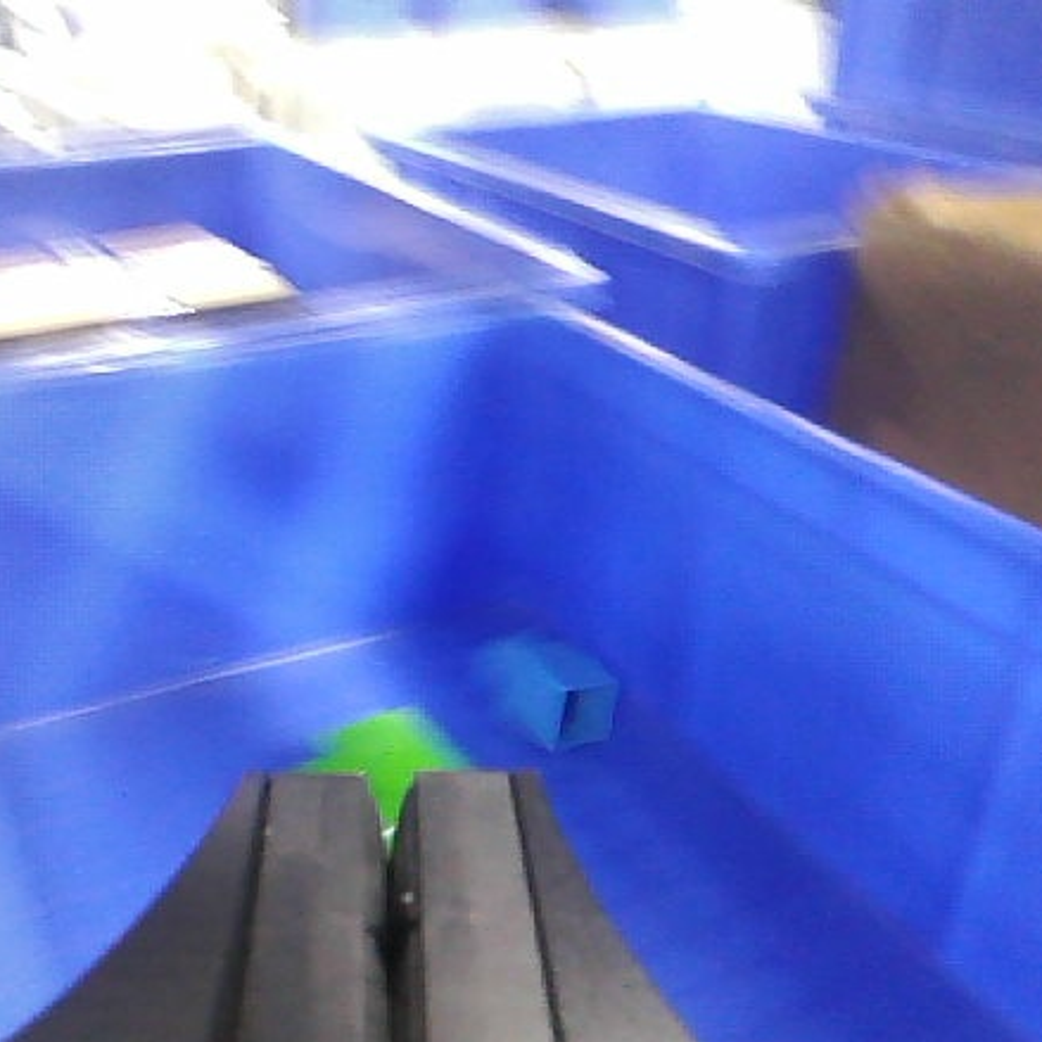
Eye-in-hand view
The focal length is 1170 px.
Input: Does the right side of the frame lie nearer to the blue bin seen at (x=774, y=596) than the left side does?
Output: Yes
Input: Which side of the frame should the arm head for if it wants to avoid the blue bin seen at (x=774, y=596): left or right?
Output: Left
